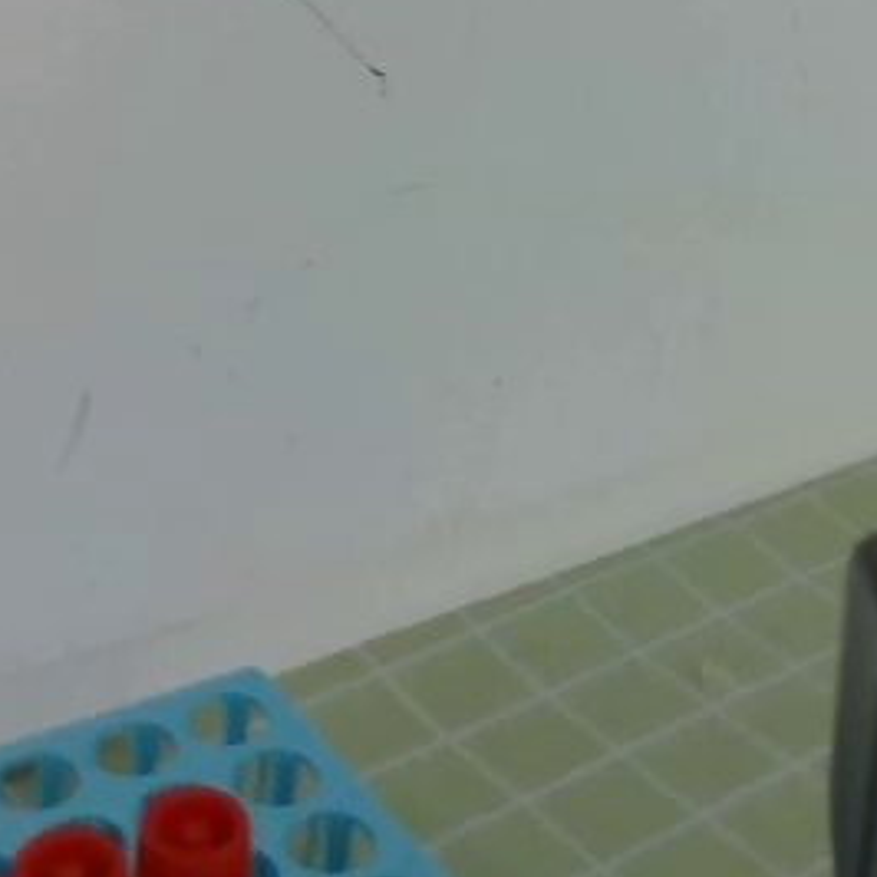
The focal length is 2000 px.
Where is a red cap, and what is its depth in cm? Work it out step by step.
Position in the image: (196, 832)
Endpoints: (140, 848), (252, 848)
Size in pixels = 252 - 140 = 112 px
Real size ≈ 2.9 cm
Depth = focal length · real size / size in pixels = 2000 · 2.9 / 112 = 51.8 cm
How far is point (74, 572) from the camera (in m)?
0.659
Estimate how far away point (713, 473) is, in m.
0.842
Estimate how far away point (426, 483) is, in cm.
74.2
